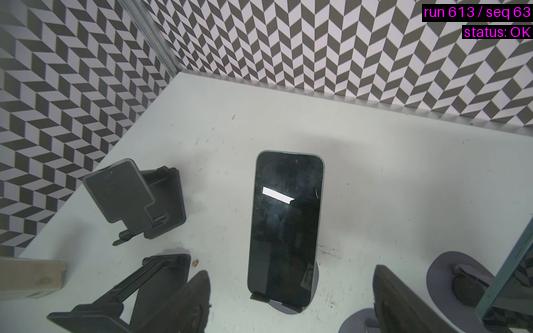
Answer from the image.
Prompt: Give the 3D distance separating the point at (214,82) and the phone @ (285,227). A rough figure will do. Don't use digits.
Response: Forty-four centimetres

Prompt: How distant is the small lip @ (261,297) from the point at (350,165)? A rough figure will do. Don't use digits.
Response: Twenty-four centimetres

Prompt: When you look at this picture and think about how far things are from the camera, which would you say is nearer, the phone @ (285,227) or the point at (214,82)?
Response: The phone @ (285,227)

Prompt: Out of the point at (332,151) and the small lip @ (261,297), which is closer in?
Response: The small lip @ (261,297)

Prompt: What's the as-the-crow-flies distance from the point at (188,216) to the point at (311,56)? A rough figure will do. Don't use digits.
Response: Thirty-seven centimetres

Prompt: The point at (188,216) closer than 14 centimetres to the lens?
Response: No

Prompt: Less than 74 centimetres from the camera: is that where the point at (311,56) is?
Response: Yes

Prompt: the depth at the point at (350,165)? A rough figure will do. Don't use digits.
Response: Thirty-three centimetres

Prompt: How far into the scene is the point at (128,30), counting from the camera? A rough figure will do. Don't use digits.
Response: Forty-five centimetres

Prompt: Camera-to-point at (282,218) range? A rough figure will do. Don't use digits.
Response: Nineteen centimetres

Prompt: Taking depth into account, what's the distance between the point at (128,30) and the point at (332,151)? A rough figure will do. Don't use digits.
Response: Fifty-six centimetres

